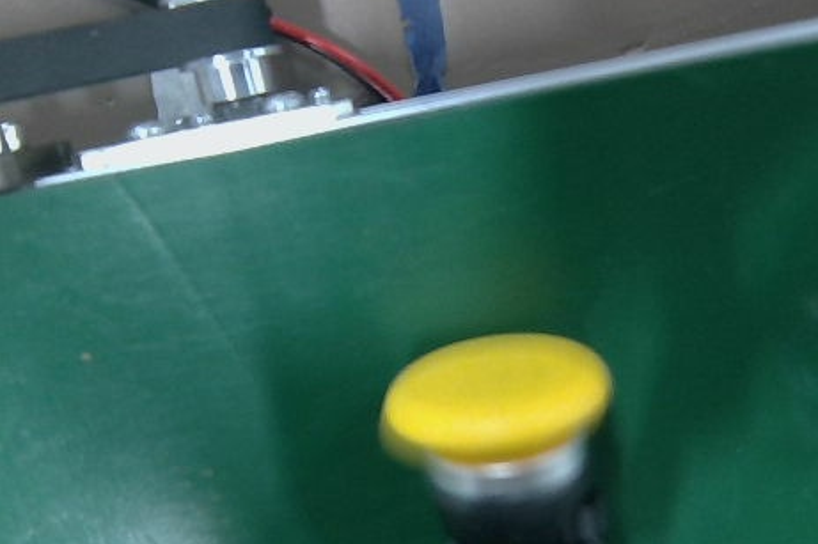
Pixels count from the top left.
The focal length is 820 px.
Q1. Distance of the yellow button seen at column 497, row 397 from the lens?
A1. 0.140 m.

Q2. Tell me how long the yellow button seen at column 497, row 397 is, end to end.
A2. 0.041 m.

